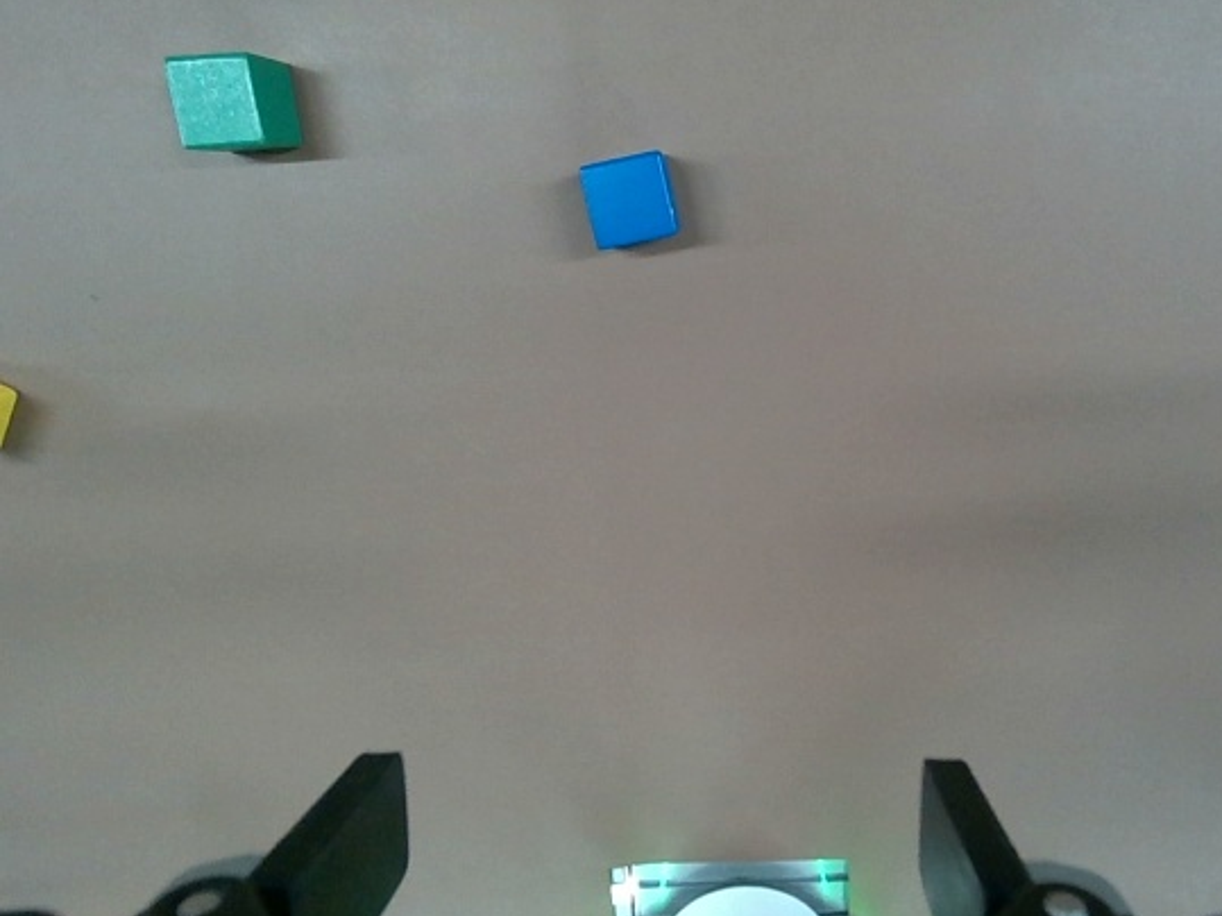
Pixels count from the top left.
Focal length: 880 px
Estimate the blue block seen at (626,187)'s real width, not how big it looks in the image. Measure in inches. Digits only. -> 2.0
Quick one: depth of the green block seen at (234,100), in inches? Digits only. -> 19.6
